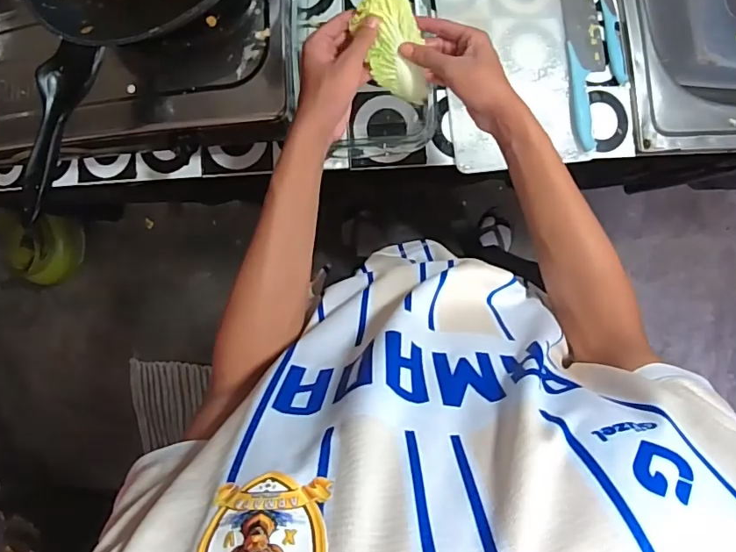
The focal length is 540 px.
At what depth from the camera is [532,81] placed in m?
0.67

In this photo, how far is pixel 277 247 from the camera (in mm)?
475

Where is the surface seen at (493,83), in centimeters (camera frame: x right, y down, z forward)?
(12.4, -18.8, 49.8)

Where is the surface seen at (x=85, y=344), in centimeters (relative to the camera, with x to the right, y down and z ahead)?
(-88.7, 24.7, 153.7)

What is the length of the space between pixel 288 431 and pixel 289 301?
0.629ft

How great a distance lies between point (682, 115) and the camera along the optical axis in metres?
0.68

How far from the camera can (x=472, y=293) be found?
18.28 inches

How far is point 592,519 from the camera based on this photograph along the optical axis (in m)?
0.21

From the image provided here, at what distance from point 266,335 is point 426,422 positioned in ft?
0.64

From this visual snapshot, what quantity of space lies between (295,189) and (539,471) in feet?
1.09

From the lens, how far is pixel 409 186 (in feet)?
4.86

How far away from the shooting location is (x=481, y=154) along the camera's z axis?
0.68 metres

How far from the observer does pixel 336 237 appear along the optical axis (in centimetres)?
154.4

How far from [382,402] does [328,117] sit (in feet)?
0.96

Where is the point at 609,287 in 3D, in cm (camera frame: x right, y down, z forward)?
(21.8, 1.6, 45.7)

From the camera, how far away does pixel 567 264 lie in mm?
473
